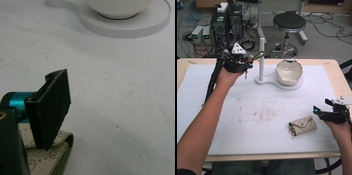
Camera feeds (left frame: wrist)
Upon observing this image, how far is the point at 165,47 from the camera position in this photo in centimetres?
21.3

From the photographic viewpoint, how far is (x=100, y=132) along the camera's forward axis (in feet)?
0.482

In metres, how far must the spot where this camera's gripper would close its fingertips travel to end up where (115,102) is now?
0.056

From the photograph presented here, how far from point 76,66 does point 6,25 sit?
17.2 cm

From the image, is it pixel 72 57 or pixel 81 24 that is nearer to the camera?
pixel 72 57

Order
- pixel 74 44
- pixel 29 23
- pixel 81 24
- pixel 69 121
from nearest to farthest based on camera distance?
1. pixel 69 121
2. pixel 74 44
3. pixel 81 24
4. pixel 29 23

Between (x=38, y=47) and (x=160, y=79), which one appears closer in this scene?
(x=160, y=79)

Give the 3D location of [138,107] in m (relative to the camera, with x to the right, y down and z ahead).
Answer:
(0.052, 0.021, 0.158)

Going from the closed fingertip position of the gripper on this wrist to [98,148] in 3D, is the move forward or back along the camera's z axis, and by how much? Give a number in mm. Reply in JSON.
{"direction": "forward", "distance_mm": 28}

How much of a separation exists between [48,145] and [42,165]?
3.6 cm

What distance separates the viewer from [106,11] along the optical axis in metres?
0.233

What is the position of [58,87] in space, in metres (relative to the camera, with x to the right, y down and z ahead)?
(-0.017, 0.000, 0.097)

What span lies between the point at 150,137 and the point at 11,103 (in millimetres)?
113

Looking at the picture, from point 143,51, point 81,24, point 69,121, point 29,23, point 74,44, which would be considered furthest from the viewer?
point 29,23

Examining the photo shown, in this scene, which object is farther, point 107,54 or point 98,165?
point 107,54

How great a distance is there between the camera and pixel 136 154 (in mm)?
129

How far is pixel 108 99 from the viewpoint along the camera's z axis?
0.169m

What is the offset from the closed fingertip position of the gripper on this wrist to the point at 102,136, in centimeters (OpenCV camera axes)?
(-1.3, 3.6, 3.5)

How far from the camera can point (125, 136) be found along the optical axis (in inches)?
5.54

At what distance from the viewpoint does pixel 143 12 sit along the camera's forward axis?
0.838 feet

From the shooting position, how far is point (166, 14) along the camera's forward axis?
0.246 metres

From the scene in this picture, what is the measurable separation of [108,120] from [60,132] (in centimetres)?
4.9

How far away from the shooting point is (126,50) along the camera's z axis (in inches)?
8.56

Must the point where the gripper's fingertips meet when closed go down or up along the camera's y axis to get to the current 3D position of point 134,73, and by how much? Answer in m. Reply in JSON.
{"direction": "up", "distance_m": 0.026}

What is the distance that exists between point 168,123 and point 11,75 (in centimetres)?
19.0

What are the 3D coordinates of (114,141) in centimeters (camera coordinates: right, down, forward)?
(2.5, 4.9, 13.9)

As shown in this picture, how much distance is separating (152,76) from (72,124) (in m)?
0.107
